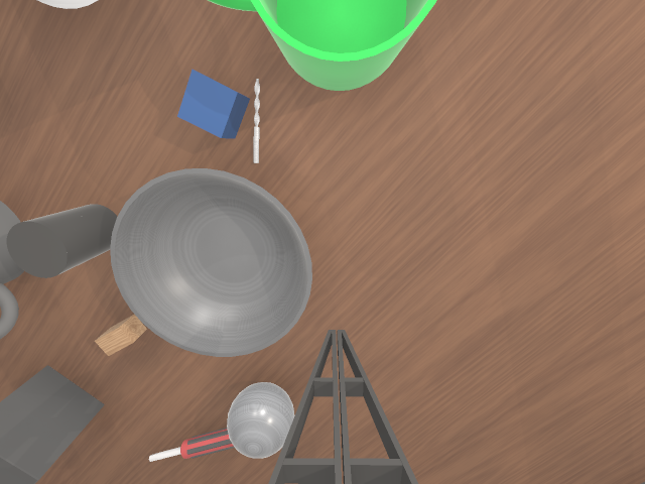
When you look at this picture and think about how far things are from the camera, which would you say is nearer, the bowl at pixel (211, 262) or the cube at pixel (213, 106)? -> the cube
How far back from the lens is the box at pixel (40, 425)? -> 10.3 inches
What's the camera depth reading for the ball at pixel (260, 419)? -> 9.6 inches
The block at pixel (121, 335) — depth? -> 10.1 inches
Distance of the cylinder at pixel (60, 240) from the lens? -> 7.7 inches
